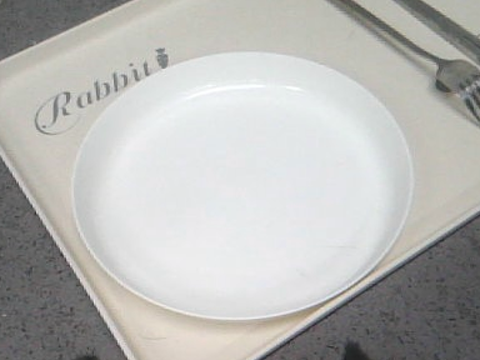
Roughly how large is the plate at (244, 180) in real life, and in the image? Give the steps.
Real size ≈ 18.3 cm
Edges: (73, 186), (411, 186)
Size in the image = 411 - 73 = 338 px
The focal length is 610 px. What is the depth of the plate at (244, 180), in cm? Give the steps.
Distance = focal length * real size / size in the image = 610 * 18.3 / 338 = 33.0 cm
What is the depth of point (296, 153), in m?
0.360
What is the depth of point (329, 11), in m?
0.428
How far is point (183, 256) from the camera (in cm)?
32.8
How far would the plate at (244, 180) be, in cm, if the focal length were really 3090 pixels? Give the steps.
Distance = focal length * real size / size in the image = 3090 * 18.3 / 338 = 167.3 cm
